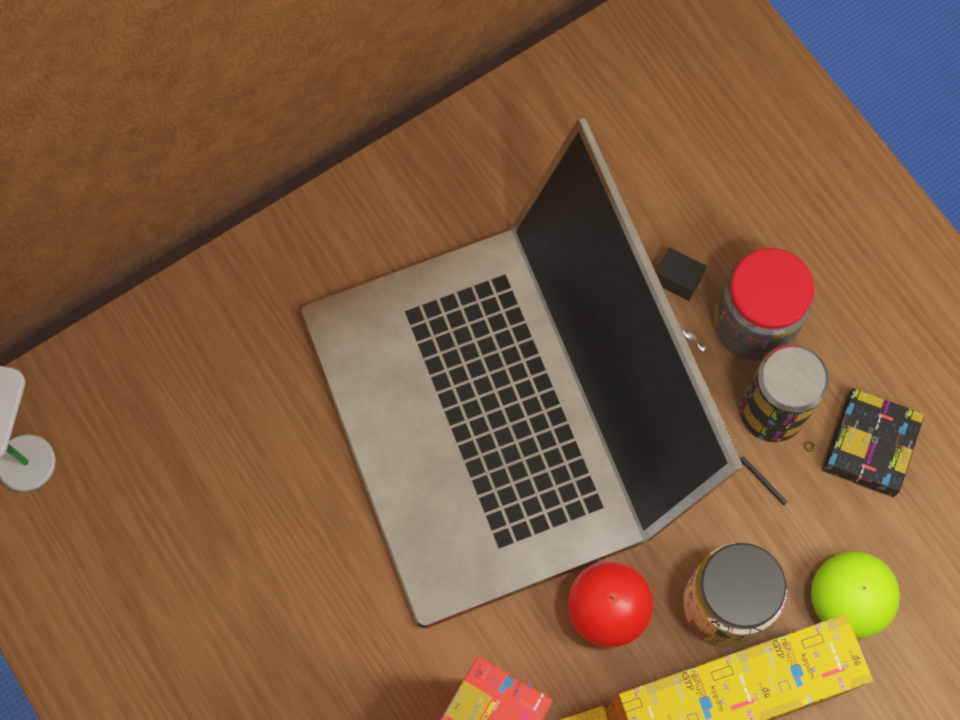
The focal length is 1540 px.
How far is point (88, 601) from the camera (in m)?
1.504
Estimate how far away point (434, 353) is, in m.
1.562
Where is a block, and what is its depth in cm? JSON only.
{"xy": [680, 273], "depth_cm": 156.7}
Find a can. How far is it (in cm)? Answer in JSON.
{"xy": [784, 393], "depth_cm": 143.2}
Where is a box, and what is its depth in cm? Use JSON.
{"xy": [756, 680], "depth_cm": 131.0}
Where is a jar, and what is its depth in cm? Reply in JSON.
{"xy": [735, 594], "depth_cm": 138.3}
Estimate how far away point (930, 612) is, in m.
1.492
